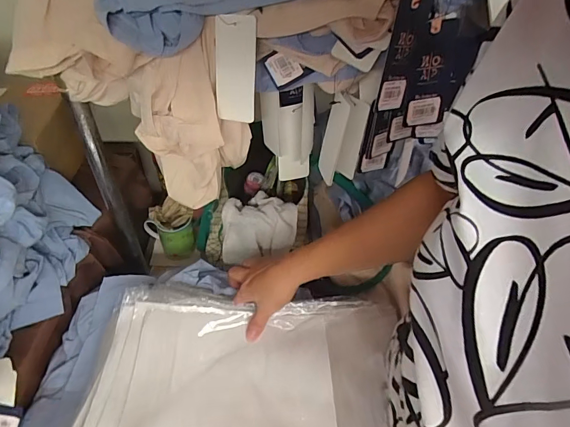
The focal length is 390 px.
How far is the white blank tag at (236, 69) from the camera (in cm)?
44.0
